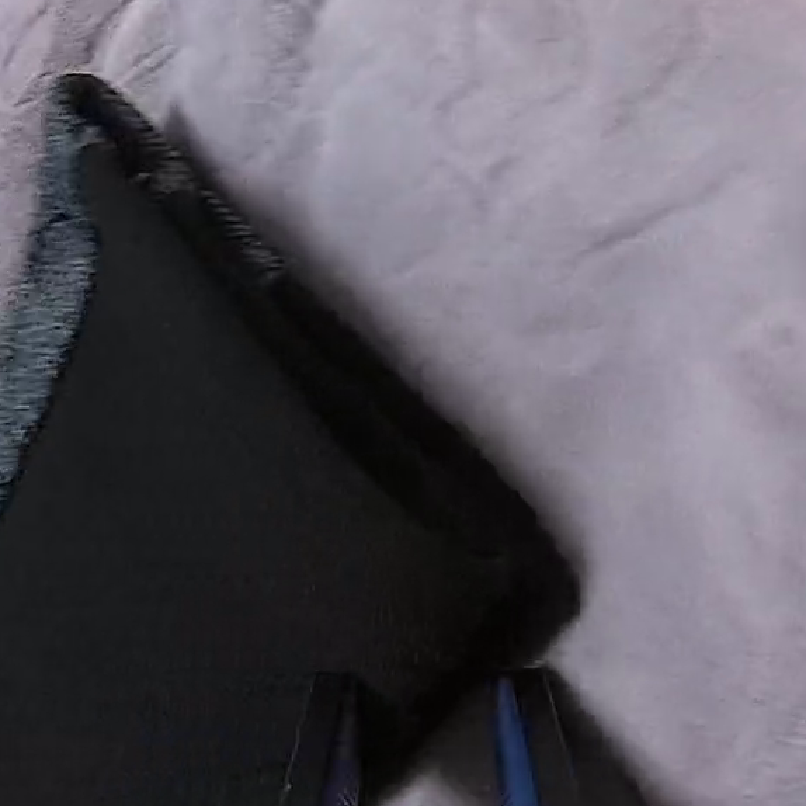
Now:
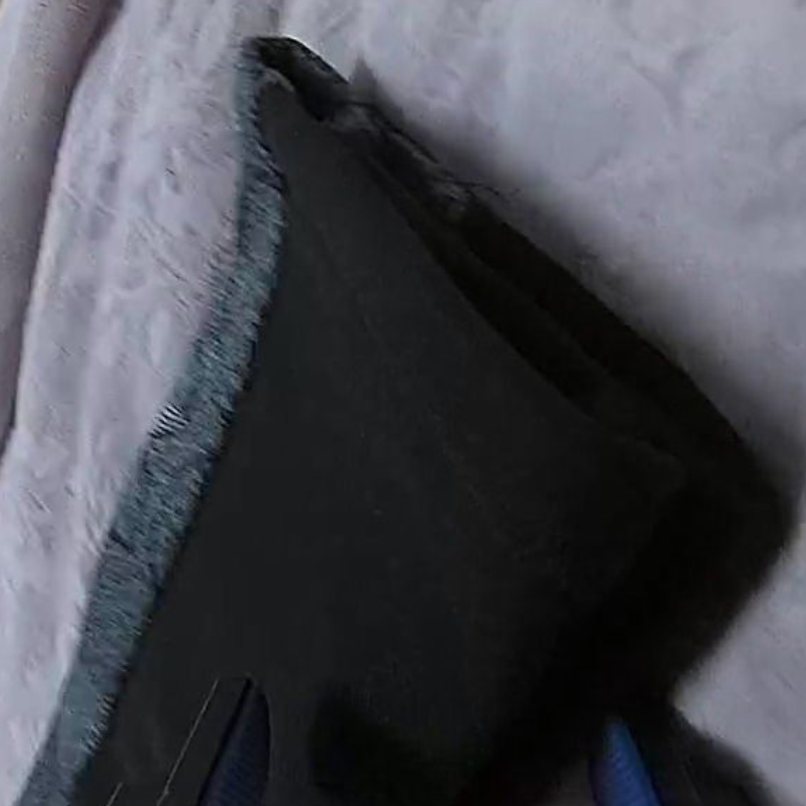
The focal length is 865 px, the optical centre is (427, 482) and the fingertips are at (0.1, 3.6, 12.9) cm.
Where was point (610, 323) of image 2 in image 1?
[413, 403]
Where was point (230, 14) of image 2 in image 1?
[48, 41]
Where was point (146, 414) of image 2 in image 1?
out of view
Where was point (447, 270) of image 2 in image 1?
[255, 333]
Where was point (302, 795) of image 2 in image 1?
out of view
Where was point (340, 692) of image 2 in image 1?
[152, 723]
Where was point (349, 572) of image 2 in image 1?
[159, 614]
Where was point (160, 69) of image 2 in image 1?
out of view
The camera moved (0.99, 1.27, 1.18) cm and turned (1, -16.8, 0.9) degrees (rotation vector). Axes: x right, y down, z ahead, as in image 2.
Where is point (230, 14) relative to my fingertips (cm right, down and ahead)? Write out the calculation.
In image 1: (48, 41)
Lens distortion: too large to triangulate
Depth: about 20.1 cm
Right of the camera: about -5.2 cm
Down from the camera: about -12.4 cm
Offset = (right, down, depth) - fingertips = (-5.2, -12.4, 20.1) - (0.1, 3.6, 12.9) = (-5.3, -16.0, 7.2) cm
Between the fingers? no
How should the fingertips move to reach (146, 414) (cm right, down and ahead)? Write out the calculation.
In image 1: out of view, so can't triangulate
Depth: about 25.1 cm
Right of the camera: about -8.5 cm
Down from the camera: about -2.0 cm
Offset = (right, down, depth) - fingertips = (-8.5, -2.0, 25.1) - (0.1, 3.6, 12.9) = (-8.6, -5.6, 12.2) cm
Between the fingers? no
